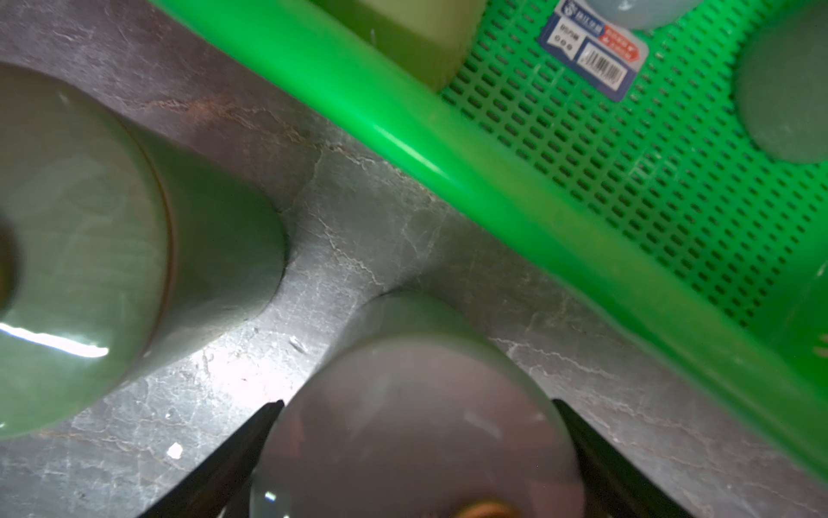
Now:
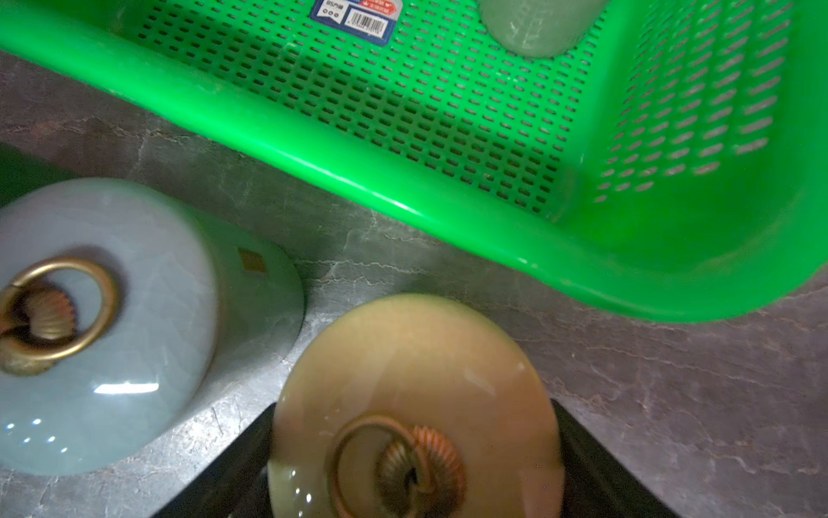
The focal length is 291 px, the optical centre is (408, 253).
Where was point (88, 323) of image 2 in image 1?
out of view
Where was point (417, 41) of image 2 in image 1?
[654, 105]
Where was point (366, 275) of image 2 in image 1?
[544, 364]
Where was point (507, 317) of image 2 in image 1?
[675, 437]
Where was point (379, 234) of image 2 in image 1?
[565, 323]
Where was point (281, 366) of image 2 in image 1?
hidden
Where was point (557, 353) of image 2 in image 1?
[714, 482]
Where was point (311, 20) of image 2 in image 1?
[538, 46]
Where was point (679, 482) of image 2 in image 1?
out of view
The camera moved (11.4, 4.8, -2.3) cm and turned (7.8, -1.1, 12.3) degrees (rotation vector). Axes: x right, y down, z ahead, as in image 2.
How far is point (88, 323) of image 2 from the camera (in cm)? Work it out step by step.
Match in image 1: out of view, so can't triangulate
Depth by eye ≈ 7.5 cm
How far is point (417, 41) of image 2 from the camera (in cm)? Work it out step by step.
Match in image 1: (654, 105)
Lens distortion: small, but non-square pixels can throw off triangulation
Depth by eye ≈ 18.8 cm
